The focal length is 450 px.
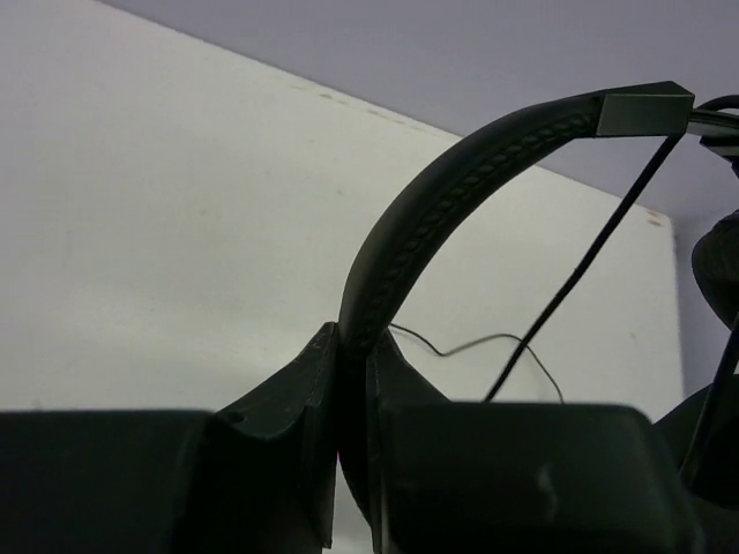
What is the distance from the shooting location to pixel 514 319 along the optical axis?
0.665m

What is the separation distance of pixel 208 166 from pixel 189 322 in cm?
20.0

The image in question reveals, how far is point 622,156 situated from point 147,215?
27.52 inches

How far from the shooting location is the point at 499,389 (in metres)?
0.626

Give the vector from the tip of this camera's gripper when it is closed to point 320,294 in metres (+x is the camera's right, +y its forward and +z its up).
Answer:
(-0.060, 0.426, 0.001)

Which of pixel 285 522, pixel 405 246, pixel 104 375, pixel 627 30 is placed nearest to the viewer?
pixel 285 522

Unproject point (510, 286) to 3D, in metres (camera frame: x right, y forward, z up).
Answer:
(0.208, 0.678, -0.006)

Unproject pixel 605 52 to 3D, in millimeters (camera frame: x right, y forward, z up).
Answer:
(283, 542, 280)

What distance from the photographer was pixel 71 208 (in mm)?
503

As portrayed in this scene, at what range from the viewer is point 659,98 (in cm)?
11.0

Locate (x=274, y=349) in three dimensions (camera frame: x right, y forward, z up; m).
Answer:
(-0.117, 0.538, -0.079)

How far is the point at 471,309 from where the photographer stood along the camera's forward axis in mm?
645

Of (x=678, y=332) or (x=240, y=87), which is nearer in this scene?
(x=240, y=87)

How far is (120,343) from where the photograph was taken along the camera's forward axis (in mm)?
486

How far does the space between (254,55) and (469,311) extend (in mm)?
469

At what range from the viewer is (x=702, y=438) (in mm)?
156

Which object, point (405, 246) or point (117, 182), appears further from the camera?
point (117, 182)

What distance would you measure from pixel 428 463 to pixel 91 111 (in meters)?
0.649

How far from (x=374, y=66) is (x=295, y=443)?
2.094ft

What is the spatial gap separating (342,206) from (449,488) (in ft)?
1.972

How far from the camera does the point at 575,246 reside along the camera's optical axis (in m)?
0.743

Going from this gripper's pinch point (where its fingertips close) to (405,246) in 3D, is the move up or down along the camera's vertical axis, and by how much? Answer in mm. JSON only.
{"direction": "up", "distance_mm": 25}

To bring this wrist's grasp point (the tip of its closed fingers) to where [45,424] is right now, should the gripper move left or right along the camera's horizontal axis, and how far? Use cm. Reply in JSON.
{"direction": "left", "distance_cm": 1.9}

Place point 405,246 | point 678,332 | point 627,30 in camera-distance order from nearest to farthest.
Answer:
point 405,246
point 627,30
point 678,332

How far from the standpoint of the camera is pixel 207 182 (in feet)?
1.848

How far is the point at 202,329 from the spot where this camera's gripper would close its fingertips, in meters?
0.416

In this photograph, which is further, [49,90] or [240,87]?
[240,87]
